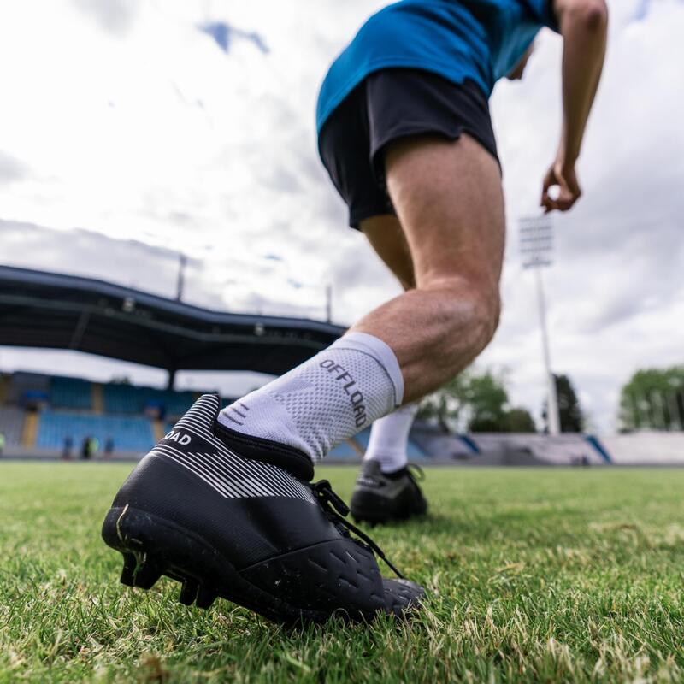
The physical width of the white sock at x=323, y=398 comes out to 7.9 cm.
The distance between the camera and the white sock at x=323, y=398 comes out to 64.4 cm.
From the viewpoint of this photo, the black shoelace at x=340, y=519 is 64.9 cm away.
